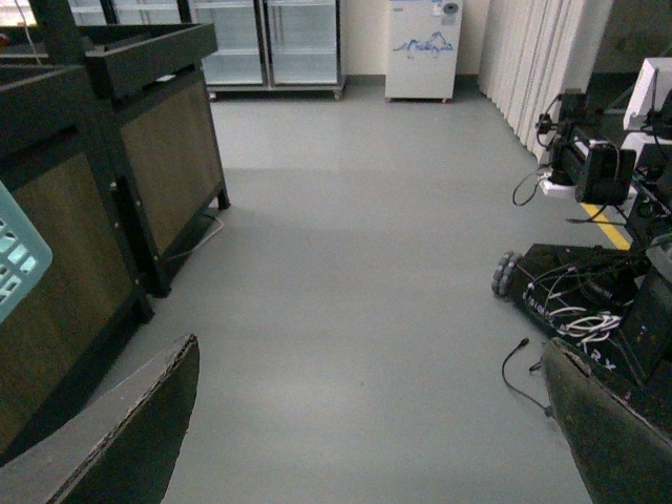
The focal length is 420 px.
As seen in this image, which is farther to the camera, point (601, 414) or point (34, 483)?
point (601, 414)

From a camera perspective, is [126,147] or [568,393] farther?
[126,147]

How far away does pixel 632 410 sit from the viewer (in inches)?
2.88

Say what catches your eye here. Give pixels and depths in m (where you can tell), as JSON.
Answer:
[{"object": "basket", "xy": [16, 264], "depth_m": 0.454}, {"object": "white cabinet", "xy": [422, 47]}]

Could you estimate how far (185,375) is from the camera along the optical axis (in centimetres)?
9.0

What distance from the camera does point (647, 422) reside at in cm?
7.0

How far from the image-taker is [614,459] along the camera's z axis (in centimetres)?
7.7

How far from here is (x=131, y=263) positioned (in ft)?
4.000

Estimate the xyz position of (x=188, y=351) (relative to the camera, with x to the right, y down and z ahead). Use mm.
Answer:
(-32, 21, 91)

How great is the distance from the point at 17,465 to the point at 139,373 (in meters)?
0.024

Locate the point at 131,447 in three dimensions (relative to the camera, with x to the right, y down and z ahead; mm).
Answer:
(-35, 33, 72)

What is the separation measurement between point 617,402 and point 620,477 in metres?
0.014

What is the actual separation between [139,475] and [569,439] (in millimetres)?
87

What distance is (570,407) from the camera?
3.47 inches

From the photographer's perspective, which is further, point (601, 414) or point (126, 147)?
point (126, 147)

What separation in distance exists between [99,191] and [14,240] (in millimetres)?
699

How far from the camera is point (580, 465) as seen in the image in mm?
87

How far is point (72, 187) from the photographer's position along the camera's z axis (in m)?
0.991
